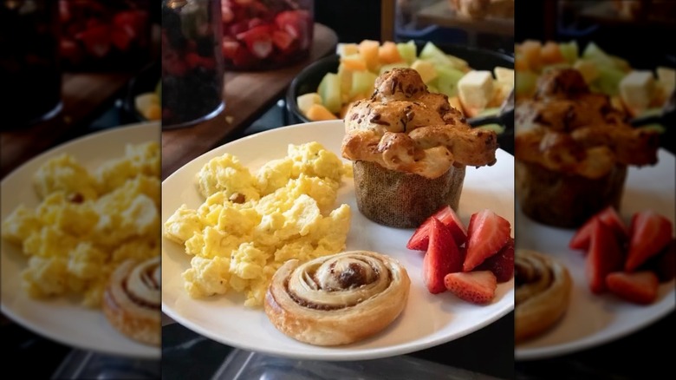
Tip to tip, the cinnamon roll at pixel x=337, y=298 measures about 10 cm.
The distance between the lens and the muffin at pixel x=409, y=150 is 74 cm.
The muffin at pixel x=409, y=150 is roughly 10 cm across.
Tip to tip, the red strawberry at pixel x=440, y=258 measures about 5 cm.
